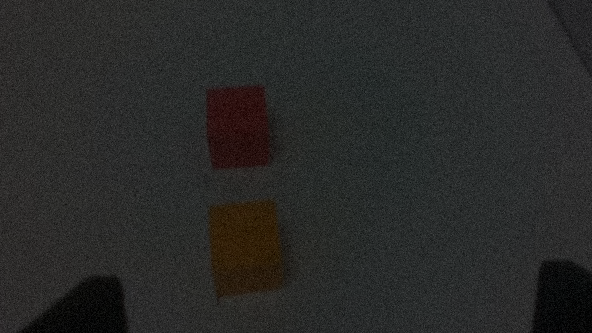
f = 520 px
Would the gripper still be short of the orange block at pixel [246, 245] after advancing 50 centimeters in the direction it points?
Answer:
No.
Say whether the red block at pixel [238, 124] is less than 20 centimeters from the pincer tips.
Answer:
No.
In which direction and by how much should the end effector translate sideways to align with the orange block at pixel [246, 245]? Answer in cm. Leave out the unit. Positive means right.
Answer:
-3.8
